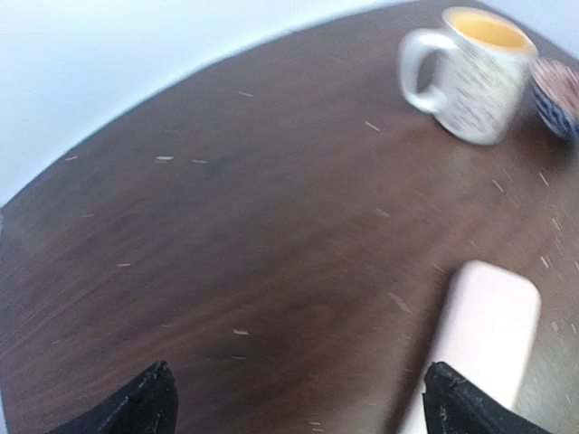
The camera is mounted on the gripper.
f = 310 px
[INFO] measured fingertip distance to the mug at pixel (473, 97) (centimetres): 28.6
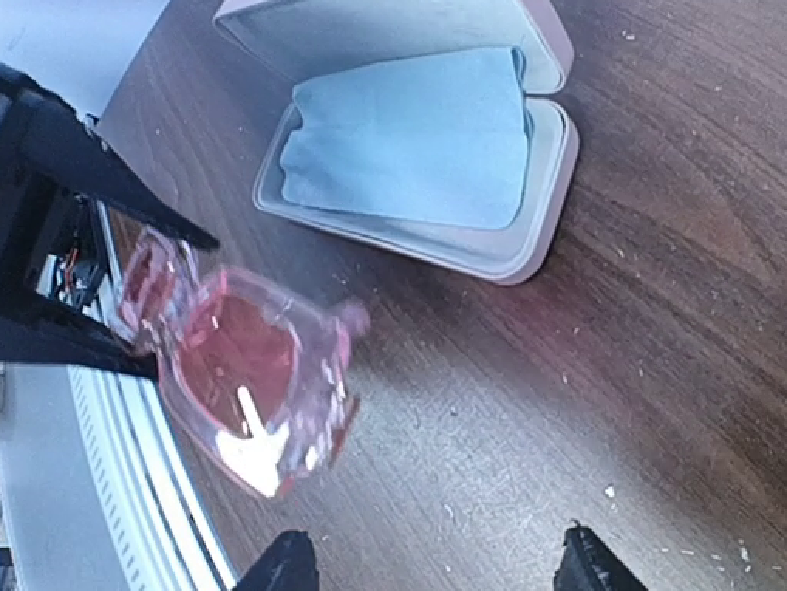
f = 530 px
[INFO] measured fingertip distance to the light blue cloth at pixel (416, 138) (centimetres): 16.6
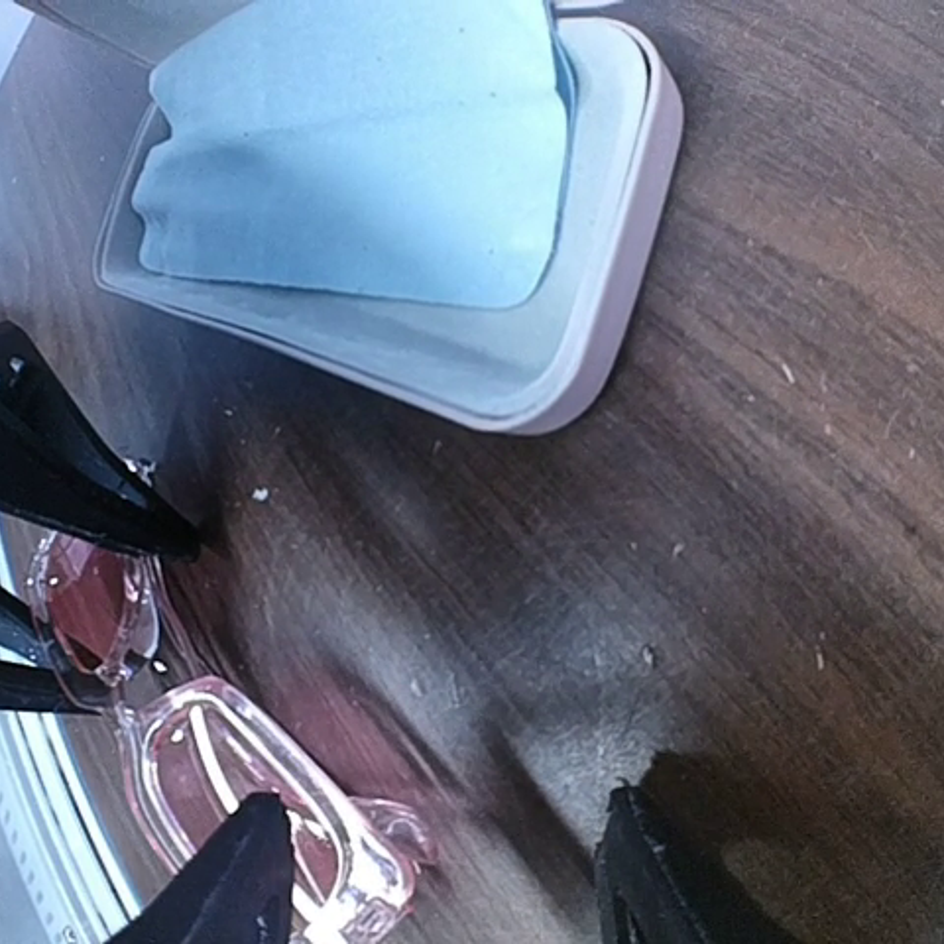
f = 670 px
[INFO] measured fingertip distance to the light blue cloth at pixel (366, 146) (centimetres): 12.2
